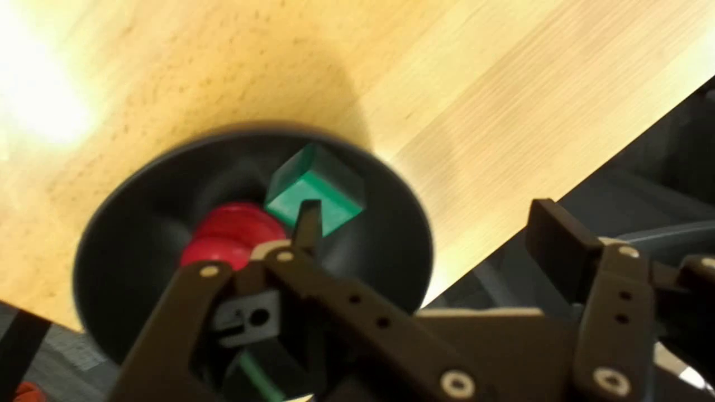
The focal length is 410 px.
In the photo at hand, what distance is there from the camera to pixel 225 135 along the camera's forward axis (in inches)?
5.95

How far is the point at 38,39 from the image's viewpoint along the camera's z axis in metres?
0.18

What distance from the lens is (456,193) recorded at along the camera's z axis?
278 millimetres

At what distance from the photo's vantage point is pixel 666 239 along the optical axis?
106.2 centimetres

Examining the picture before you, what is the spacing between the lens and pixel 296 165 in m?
0.21

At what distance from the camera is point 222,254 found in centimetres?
19.2

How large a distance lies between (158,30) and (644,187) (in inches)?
61.42

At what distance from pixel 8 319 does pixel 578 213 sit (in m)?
1.72

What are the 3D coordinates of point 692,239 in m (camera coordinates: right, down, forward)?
(0.888, 0.116, 1.092)

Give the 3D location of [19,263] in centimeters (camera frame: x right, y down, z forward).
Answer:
(-19.3, 3.8, 23.0)

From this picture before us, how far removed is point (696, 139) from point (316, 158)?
1.81m

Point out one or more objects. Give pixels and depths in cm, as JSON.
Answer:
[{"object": "green building block", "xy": [301, 190], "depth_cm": 19.9}, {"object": "black bowl", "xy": [394, 229], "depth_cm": 23.0}]

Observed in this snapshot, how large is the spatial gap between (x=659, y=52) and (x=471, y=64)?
5.06 inches

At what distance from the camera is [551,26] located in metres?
0.23

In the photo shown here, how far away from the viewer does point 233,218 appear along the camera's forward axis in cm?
20.7

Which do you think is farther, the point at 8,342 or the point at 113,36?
the point at 8,342

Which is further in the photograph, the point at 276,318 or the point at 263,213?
the point at 263,213

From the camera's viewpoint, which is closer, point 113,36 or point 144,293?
point 113,36
